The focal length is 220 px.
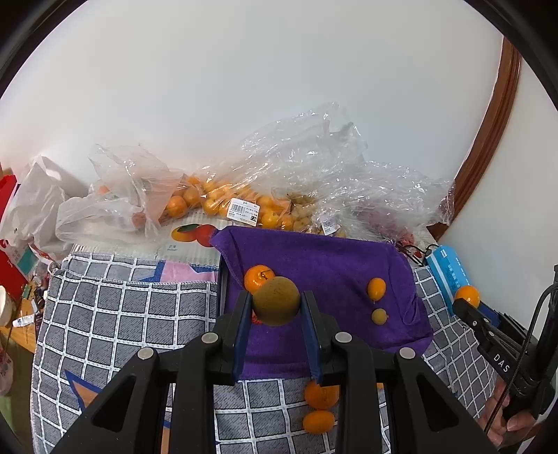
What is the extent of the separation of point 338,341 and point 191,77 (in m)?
0.407

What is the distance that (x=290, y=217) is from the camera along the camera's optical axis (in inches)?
15.27

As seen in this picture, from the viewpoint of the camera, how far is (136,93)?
25.6 cm

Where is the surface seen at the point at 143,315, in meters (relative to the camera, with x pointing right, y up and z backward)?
(-0.167, -0.093, -0.225)

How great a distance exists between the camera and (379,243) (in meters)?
0.377

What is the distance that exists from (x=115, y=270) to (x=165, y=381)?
270 mm

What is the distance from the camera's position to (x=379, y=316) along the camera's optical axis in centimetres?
28.2

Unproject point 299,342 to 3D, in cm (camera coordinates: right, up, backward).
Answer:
(3.0, -12.7, -25.1)

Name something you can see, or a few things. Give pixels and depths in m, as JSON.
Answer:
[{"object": "brownish-green round fruit", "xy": [275, 300], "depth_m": 0.109}, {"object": "purple towel", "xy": [313, 258], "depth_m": 0.355}, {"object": "tangerine", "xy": [257, 276], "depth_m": 0.265}, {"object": "checked cloth", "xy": [122, 314], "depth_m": 0.216}]

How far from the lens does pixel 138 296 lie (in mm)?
241

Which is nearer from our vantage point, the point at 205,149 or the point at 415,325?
the point at 415,325

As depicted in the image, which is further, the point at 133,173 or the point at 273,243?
the point at 273,243

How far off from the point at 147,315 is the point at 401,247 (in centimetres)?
48.1

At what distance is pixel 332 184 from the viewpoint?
36.6 cm

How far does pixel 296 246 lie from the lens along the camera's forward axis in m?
0.348

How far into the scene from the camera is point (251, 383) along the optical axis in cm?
20.6

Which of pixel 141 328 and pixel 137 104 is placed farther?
pixel 137 104

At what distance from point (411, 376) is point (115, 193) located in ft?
0.969
